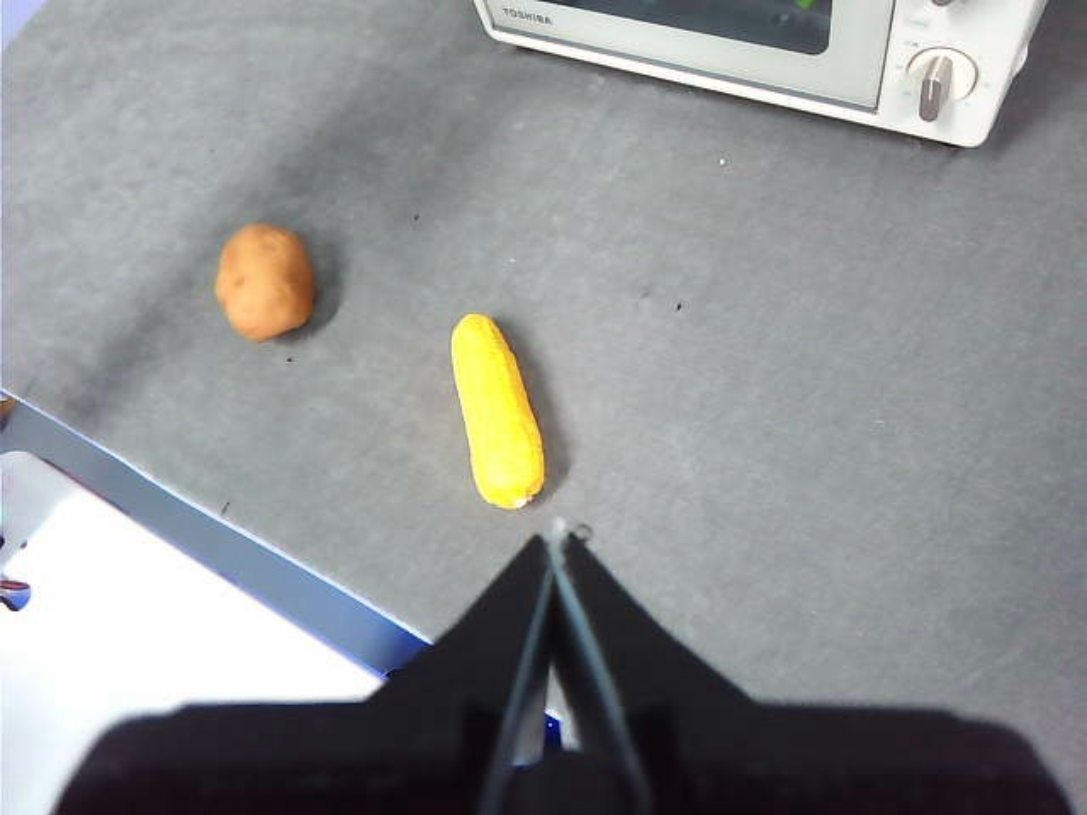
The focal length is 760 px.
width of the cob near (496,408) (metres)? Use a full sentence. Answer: Side to side, the width of the cob near (496,408) is about 0.044 metres.
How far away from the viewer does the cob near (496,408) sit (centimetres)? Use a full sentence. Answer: The camera is separated from the cob near (496,408) by 45.9 centimetres.
